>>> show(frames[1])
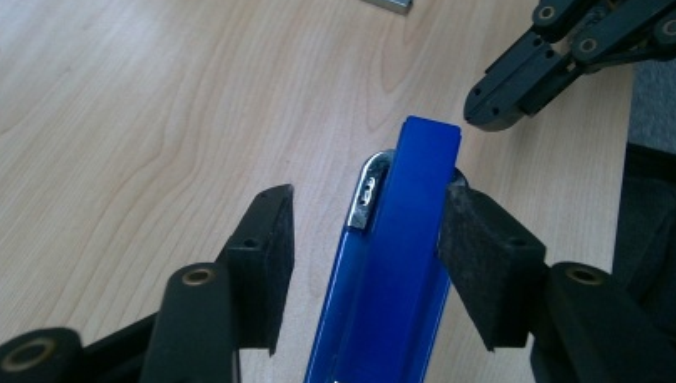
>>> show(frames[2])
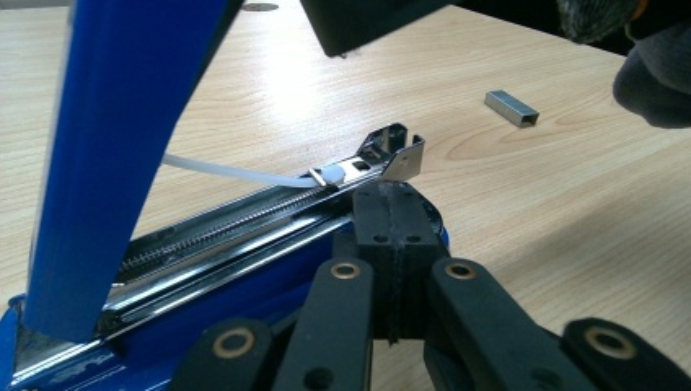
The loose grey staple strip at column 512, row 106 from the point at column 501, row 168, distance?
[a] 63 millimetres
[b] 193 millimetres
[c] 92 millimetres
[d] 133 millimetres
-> a
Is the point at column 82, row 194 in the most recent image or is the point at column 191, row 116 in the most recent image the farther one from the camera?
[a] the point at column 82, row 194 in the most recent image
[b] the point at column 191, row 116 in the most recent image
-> b
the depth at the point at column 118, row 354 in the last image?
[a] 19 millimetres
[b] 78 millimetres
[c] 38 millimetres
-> b
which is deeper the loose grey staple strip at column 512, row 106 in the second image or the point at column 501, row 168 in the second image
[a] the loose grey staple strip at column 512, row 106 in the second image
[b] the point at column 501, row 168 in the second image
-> a
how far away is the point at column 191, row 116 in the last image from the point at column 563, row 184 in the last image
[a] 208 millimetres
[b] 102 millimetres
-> a
